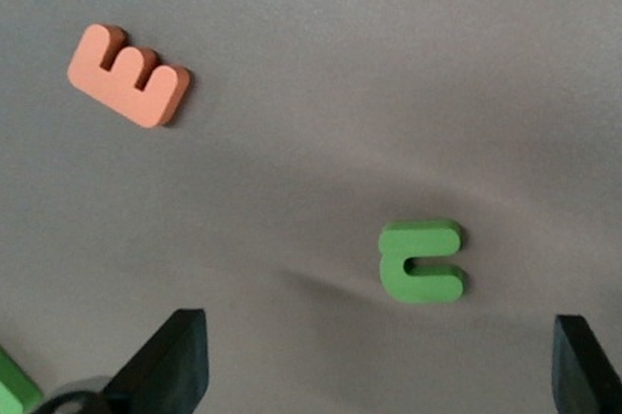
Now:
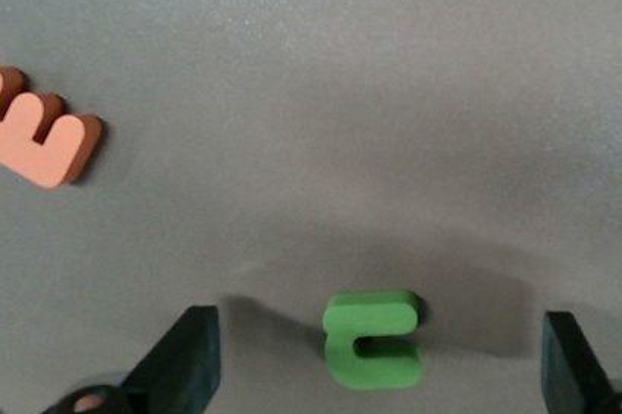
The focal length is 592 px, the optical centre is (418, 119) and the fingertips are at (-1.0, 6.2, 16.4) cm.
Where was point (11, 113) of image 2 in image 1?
[117, 64]
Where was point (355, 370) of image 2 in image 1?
[405, 286]
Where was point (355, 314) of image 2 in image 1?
[405, 237]
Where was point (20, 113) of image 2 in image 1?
[124, 64]
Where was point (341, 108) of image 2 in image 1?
[384, 76]
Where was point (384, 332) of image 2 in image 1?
[431, 253]
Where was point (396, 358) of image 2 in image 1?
[441, 276]
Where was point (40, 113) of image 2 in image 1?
[140, 64]
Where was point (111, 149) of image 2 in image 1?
[198, 97]
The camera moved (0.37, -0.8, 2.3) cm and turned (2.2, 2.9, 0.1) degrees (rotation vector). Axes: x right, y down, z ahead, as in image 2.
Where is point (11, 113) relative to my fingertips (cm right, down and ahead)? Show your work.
Same point in image 1: (117, 64)
Lens distortion: small
With the camera's turn undone = (117, 64) rotated by (-2.2, -2.9, -0.1) degrees = (79, 86)
Shift in x = 79 − 11 = 68 px
Pixels from centre = 79 − 418 = -339 px
Depth = (focal length × move right − pixels from centre × move ahead) / shift = (592 × 0.37 − (-339) × 2.3) / 68 = (219.04 − (-779.7)) / 68 = 998.74 / 68 = 14.7 cm
Right of the camera = (x − centre x) × depth / focal length = (11 − 418) × 14.7 / 592 = -10.1 cm
Down from the camera = (y − centre y) × depth / focal length = (113 − 119) × 14.7 / 592 = -0.1 cm
From the fingertips = (right, down, depth) − fingertips = (-10.1, -0.1, 14.7) − (-1.0, 6.2, 16.4) = (-9.1, -6.3, -1.7) cm
Between the fingers? no
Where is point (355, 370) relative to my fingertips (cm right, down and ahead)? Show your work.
Same point in image 1: (405, 286)
Lens distortion: small
With the camera's turn undone = (405, 286) rotated by (-2.2, -2.9, -0.1) degrees = (375, 311)
Shift in y = 311 − 370 = -59 px
Pixels from centre = 311 − 119 = 192 px
Depth = (focal length × move down − pixels from centre × move ahead) / shift = (592 × (-0.8) − 192 × 2.3) / (-59) = (-473.6 − 441.6) / (-59) = -915.2 / (-59) = 15.5 cm
Right of the camera = (x − centre x) × depth / focal length = (355 − 418) × 15.5 / 592 = -1.6 cm
Down from the camera = (y − centre y) × depth / focal length = (370 − 119) × 15.5 / 592 = 6.6 cm
From the fingertips = (right, down, depth) − fingertips = (-1.6, 6.6, 15.5) − (-1.0, 6.2, 16.4) = (-0.6, 0.4, -0.9) cm
Between the fingers? yes
